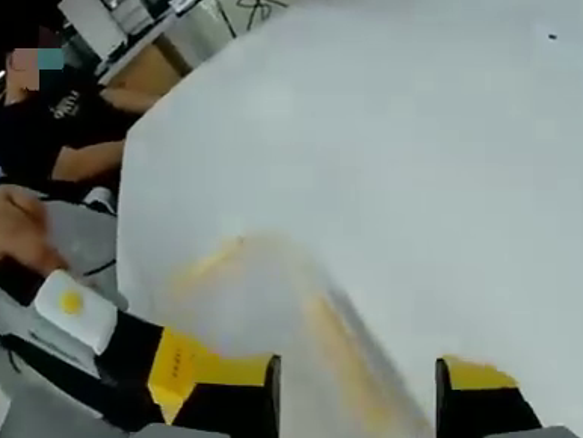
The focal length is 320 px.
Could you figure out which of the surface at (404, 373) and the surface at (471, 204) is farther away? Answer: the surface at (471, 204)
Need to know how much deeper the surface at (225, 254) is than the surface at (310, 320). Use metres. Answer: 0.071 m
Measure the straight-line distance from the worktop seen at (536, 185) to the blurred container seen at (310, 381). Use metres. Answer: 0.208 m
